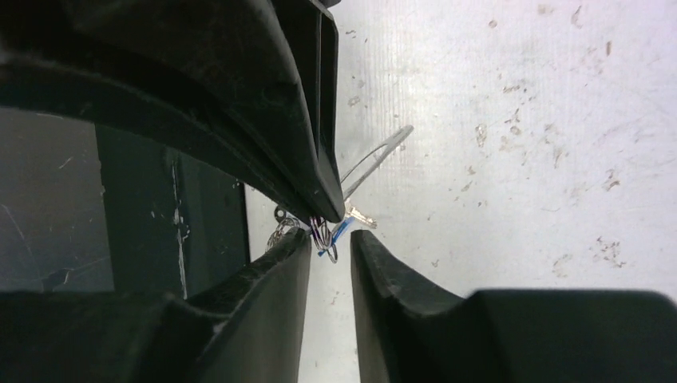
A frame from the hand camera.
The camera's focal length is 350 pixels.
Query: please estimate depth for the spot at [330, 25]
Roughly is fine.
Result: approximately 126 mm
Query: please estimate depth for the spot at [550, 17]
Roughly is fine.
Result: approximately 313 mm
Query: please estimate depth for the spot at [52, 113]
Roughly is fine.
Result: approximately 70 mm
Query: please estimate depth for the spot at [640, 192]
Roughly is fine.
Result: approximately 328 mm
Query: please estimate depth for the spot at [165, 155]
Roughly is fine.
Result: approximately 327 mm
